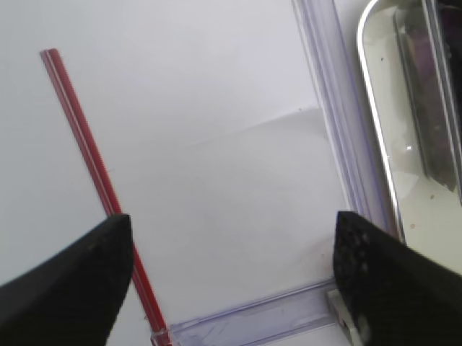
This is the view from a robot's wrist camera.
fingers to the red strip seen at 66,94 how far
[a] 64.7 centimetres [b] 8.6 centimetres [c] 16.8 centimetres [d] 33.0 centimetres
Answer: [c] 16.8 centimetres
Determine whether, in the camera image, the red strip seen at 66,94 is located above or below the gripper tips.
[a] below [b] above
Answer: [b] above
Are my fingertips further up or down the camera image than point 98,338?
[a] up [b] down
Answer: [a] up
